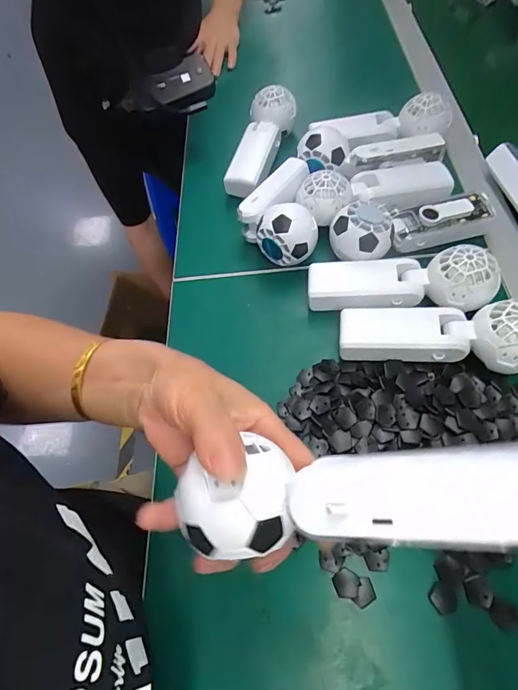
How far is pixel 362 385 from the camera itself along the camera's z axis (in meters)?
0.341

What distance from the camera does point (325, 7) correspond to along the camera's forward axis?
0.835 m

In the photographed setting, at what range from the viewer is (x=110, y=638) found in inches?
6.78

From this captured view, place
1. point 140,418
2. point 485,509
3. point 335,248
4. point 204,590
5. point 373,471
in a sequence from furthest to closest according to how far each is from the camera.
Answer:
point 335,248
point 204,590
point 140,418
point 373,471
point 485,509

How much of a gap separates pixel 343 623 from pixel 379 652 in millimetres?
27

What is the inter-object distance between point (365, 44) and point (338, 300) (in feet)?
2.917

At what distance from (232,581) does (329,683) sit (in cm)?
8.9

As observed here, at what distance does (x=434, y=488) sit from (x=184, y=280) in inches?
13.84

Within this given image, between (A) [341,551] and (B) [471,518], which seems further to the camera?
(A) [341,551]

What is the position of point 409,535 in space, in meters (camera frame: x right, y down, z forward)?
(0.058, 0.073, 0.147)

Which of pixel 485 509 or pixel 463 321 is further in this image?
pixel 463 321

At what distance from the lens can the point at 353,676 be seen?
0.257 metres

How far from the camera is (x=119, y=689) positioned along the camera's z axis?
0.166m

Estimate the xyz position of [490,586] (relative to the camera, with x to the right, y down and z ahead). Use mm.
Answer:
(162, 169, 269)

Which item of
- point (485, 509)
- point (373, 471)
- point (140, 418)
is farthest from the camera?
point (140, 418)

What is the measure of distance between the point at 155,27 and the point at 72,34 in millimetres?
177

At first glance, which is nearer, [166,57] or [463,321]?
[463,321]

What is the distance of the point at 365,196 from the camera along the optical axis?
42.5 centimetres

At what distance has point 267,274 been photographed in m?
0.431

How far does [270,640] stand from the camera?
0.270 m

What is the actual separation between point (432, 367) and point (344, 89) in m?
0.852

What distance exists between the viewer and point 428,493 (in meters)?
0.153

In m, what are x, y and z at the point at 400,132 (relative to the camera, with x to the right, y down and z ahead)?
(0.176, -0.265, 0.478)
